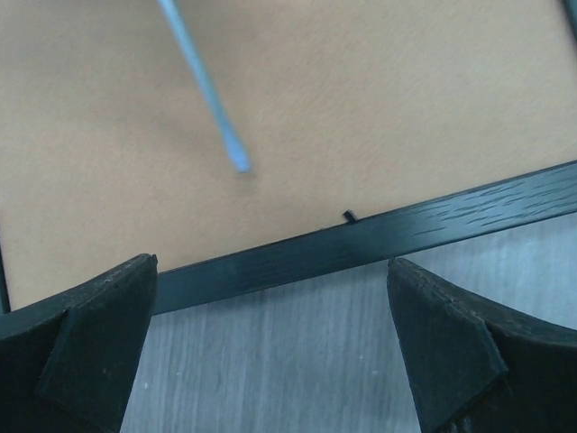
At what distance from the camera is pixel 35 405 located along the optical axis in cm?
7.3

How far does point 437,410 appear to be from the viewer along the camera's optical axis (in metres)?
0.105

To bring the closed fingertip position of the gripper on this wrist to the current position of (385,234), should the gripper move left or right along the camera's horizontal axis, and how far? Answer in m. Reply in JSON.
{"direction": "right", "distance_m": 0.048}

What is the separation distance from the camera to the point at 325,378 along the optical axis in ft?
0.632

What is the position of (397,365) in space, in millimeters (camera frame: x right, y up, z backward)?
(51, -71, -184)

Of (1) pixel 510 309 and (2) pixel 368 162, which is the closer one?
(1) pixel 510 309

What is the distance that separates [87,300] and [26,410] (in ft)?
0.096

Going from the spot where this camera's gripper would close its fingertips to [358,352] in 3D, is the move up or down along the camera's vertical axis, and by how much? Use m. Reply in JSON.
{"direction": "down", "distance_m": 0.047}

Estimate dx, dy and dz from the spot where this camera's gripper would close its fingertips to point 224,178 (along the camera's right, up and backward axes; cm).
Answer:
(-2.6, 3.8, -4.6)

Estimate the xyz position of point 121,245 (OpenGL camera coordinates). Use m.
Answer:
(-0.090, -0.016, -0.206)

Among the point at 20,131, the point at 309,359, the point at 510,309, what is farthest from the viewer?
the point at 20,131

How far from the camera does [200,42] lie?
204mm

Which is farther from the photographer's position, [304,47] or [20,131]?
[20,131]

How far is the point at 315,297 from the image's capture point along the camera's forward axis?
0.196 m

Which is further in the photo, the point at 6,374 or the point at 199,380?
the point at 199,380

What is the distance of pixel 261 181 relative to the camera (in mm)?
190

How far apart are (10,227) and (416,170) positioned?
23.1 cm

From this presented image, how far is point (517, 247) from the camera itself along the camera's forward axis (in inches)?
6.87

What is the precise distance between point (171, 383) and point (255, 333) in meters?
0.059

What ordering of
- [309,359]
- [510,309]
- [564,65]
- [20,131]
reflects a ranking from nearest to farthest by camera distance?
[510,309], [564,65], [309,359], [20,131]

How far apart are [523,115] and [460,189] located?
0.131ft

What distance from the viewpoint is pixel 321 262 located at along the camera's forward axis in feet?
0.570

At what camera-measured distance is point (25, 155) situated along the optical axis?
230 mm

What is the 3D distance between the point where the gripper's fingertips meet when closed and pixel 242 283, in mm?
38

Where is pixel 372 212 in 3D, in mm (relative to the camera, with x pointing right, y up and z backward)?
(38, 2, -176)

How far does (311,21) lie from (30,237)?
0.651ft

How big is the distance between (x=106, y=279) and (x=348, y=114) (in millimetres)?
126
